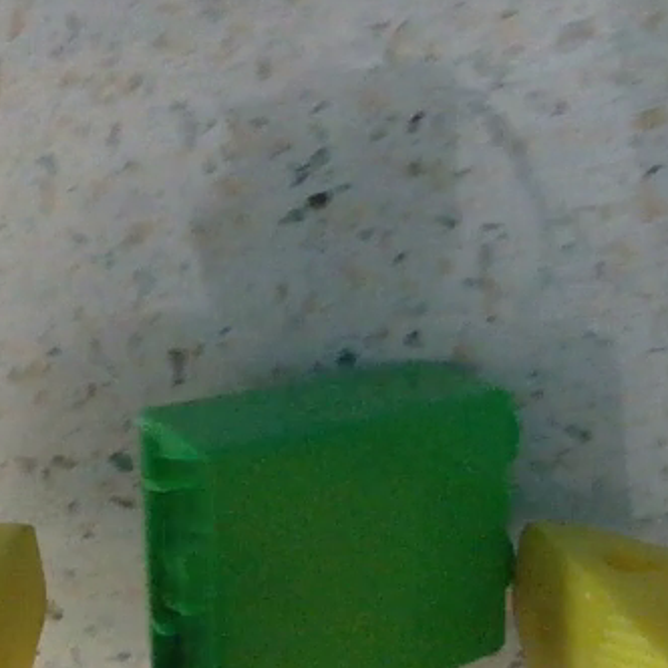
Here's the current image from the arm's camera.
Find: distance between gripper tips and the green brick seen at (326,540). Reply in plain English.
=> The straight-line distance between the gripper tips and the green brick seen at (326,540) is 13 millimeters.
